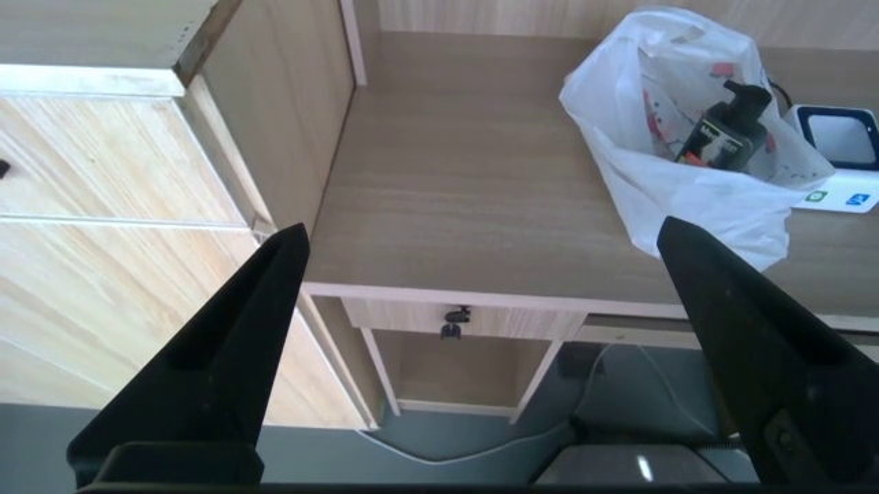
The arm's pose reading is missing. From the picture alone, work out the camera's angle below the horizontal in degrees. 55
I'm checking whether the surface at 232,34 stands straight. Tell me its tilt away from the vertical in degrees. 0
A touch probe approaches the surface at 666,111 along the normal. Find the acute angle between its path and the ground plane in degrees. 70
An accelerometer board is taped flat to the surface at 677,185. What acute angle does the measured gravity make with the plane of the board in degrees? 20
